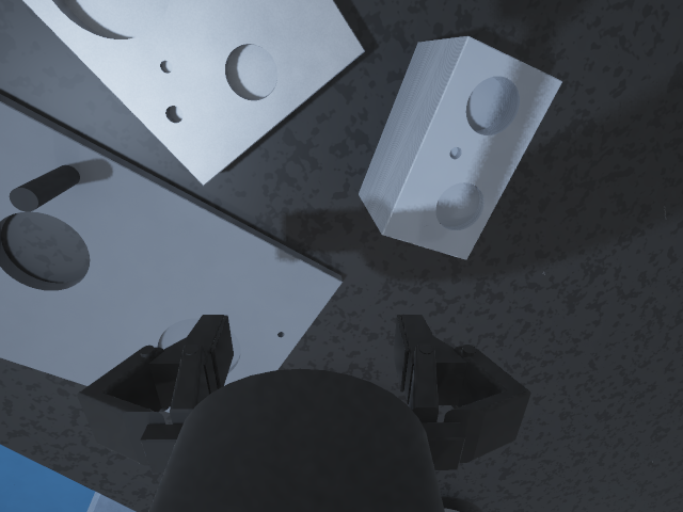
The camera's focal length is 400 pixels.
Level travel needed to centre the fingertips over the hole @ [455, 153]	0.094m
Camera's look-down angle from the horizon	63 degrees
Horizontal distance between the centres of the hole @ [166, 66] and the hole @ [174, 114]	0.021m
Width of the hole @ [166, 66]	0.005m
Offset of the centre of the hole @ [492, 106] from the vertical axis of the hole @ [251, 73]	0.103m
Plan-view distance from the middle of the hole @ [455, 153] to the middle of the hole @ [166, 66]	0.131m
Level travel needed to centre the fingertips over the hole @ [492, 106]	0.118m
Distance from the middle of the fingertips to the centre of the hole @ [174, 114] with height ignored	0.098m
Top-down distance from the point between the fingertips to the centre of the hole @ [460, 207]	0.083m
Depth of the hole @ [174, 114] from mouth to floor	0.007m
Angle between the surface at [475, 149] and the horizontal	0 degrees
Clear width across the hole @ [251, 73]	0.024m
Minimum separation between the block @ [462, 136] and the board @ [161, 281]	0.053m
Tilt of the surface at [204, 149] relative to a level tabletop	0 degrees
